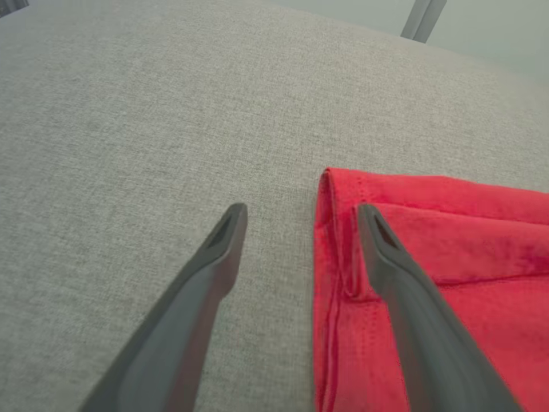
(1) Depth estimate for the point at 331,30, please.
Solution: 30.6 centimetres
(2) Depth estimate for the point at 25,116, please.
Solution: 16.8 centimetres
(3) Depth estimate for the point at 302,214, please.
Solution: 14.9 centimetres
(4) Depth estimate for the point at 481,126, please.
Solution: 21.5 centimetres
